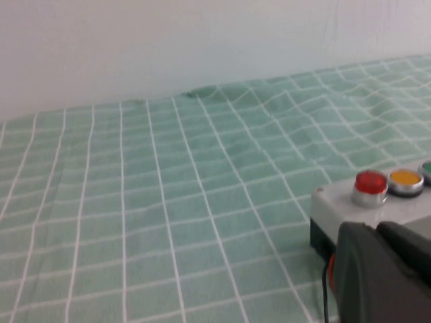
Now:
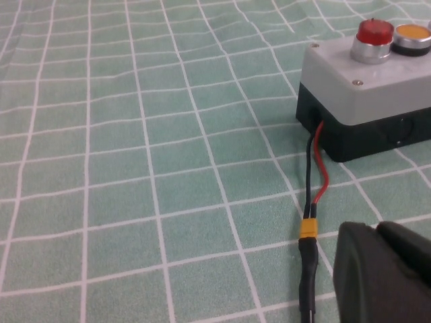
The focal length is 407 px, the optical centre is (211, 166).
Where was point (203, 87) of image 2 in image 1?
[224, 215]
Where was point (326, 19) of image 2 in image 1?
[330, 142]
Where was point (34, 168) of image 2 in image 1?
[78, 306]
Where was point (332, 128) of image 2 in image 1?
hidden
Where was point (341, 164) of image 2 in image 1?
hidden
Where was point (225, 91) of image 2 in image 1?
[244, 219]
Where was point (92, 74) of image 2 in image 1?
[126, 208]
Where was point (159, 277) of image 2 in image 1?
out of view
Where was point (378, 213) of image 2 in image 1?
out of view
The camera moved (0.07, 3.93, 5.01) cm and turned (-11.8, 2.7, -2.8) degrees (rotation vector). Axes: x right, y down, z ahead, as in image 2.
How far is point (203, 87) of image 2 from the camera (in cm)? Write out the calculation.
Same point in image 1: (224, 215)
Lens distortion: small
With the camera's turn undone = (224, 215) rotated by (11.8, -2.7, 2.8) degrees = (204, 131)
Disparity in y = 131 − 87 = 44 px
Pixels from centre = 131 − 166 = -35 px
Depth = (focal length × move down − pixels from centre × move ahead) ÷ disparity = (407 × 3.93 − (-35) × 5.01) ÷ 44 = (1599.51 − (-175.35)) ÷ 44 = 1774.86 ÷ 44 = 40.3 cm
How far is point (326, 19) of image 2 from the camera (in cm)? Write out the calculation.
Same point in image 1: (330, 142)
Lens distortion: small
With the camera's turn undone = (330, 142) rotated by (11.8, -2.7, 2.8) degrees = (316, 62)
Disparity in y = 62 − 19 = 43 px
Pixels from centre = 62 − 166 = -104 px
Depth = (focal length × move down − pixels from centre × move ahead) ÷ disparity = (407 × 3.93 − (-104) × 5.01) ÷ 43 = (1599.51 − (-521.04)) ÷ 43 = 2120.55 ÷ 43 = 49.3 cm
